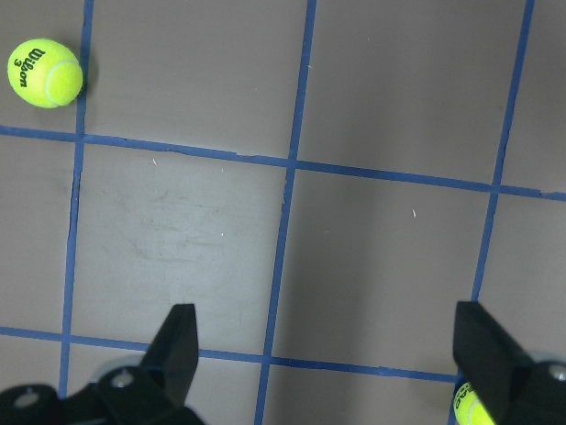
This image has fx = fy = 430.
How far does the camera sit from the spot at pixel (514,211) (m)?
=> Approx. 0.49 m
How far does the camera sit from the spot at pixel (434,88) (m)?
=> Approx. 0.48 m
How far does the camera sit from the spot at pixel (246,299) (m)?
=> Approx. 0.50 m
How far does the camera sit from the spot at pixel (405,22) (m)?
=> Approx. 0.47 m
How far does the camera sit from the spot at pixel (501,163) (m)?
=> Approx. 0.49 m
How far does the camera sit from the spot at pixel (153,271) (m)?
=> Approx. 0.50 m
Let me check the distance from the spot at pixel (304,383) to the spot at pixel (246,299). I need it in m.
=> Approx. 0.12 m
